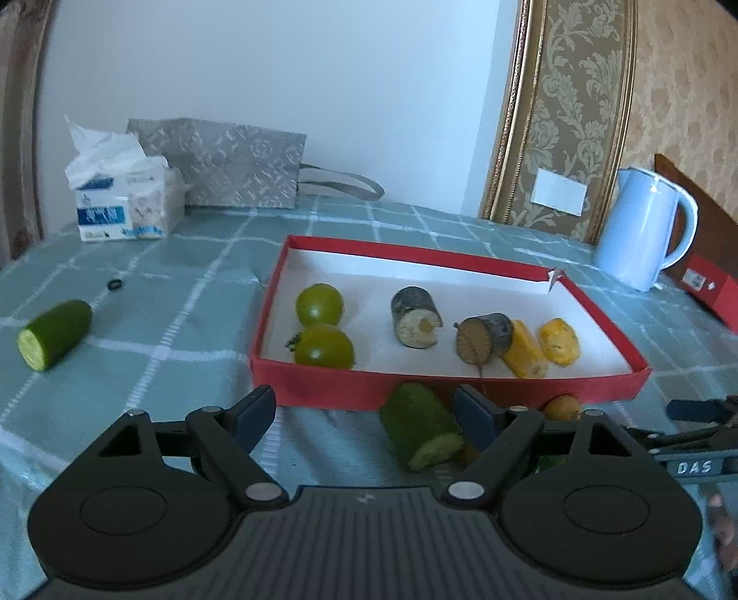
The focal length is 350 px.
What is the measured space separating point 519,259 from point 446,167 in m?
0.387

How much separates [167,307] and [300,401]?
0.146m

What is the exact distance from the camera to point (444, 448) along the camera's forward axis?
15.2cm

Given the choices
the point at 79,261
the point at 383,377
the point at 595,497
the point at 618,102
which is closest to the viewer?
the point at 595,497

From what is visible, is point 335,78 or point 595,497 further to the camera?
point 335,78

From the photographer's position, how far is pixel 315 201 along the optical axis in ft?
1.872

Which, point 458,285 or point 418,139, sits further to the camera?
point 418,139

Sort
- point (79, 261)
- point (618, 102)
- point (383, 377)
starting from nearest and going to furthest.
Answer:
point (383, 377)
point (79, 261)
point (618, 102)

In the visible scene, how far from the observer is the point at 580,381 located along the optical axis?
0.647ft

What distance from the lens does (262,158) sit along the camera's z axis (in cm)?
45.5

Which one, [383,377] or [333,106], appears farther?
[333,106]

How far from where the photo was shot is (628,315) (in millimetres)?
399

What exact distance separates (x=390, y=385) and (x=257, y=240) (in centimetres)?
27.4

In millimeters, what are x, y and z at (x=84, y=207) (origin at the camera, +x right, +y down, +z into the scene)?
(-340, -120, 301)

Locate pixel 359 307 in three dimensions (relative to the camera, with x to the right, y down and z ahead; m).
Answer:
(-0.006, 0.000, 0.290)

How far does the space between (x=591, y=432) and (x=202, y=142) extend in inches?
20.86

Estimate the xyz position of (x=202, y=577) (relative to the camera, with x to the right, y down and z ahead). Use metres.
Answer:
(-0.024, 0.040, 0.035)

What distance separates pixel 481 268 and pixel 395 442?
0.827 ft

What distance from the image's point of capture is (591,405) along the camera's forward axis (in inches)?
8.64

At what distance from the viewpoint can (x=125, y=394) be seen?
166 millimetres

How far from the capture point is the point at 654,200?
458 millimetres

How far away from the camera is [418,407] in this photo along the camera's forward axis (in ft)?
0.537

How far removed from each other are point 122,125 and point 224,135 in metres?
0.478
